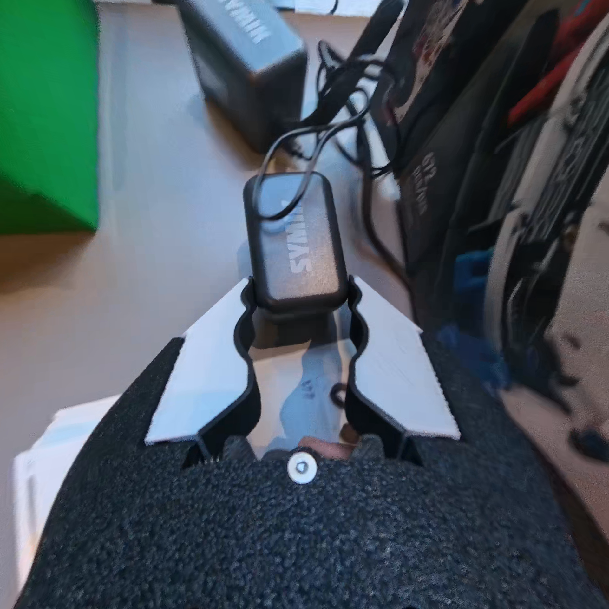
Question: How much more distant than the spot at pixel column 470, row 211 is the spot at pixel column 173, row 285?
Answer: 4.6 centimetres

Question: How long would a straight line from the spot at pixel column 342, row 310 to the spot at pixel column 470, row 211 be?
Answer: 9.5 centimetres

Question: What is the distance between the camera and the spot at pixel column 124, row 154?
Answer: 18.4 centimetres

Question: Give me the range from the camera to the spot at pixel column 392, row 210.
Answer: 20.3 centimetres

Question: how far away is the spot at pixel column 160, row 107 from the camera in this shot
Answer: 19.3 centimetres

